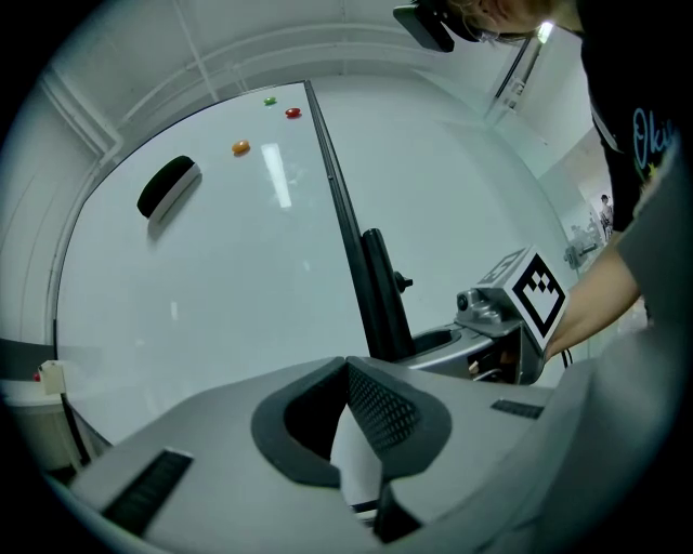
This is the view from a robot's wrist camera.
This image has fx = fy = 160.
Q1. Find the whiteboard and give the pixel. If something is missing from the image, reply N/A.
A1. <238, 271>

Q2. From where this photo was taken, how far away is the spot at <306, 294> in inches?
A2. 19.0 inches

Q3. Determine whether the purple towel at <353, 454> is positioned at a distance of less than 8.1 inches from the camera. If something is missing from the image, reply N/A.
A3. N/A

Q4. How far is it from the spot at <197, 333> over to the spot at <253, 334> in inches?
A4. 8.9 inches

